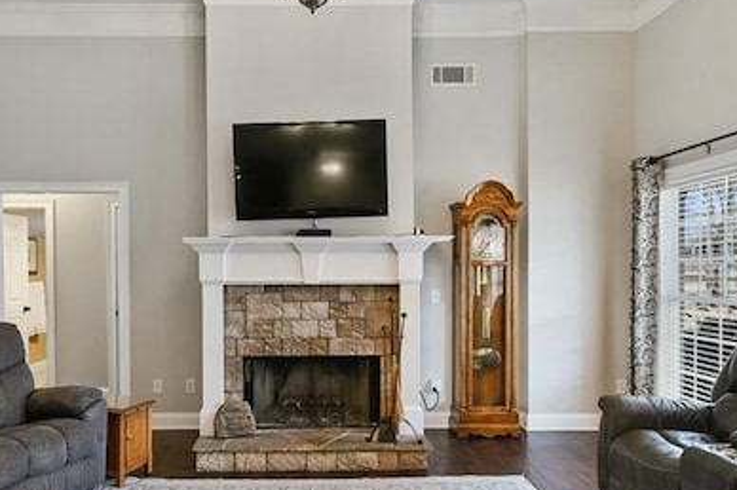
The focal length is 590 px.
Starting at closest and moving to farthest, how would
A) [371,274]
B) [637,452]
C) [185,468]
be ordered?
[637,452]
[185,468]
[371,274]

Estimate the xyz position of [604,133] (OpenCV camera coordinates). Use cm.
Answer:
(203, -95, 542)

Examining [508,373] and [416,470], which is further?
[508,373]

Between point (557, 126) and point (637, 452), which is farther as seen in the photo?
point (557, 126)

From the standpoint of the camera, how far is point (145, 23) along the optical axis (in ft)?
16.6

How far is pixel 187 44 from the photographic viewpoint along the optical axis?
5.11m

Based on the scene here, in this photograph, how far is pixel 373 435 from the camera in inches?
170

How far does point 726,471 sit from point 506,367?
8.37 ft

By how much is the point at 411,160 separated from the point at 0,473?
140 inches

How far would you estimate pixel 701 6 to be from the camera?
183 inches

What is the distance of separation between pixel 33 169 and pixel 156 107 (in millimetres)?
1190

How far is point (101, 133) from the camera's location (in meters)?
5.02

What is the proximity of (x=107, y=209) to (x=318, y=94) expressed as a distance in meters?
2.88

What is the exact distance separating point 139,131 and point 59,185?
820 millimetres

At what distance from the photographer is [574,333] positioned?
5.28 meters

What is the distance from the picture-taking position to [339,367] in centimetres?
491

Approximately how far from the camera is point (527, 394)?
17.2 feet

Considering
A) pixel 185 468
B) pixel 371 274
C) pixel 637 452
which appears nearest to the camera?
pixel 637 452

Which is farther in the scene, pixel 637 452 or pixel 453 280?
pixel 453 280

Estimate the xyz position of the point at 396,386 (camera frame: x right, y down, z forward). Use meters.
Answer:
(0.20, 1.10, 4.57)

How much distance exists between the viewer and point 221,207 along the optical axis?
4.75 m

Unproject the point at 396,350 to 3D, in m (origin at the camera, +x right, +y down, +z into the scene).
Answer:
(0.21, 0.84, 4.70)

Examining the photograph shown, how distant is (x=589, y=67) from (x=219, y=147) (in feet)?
10.7
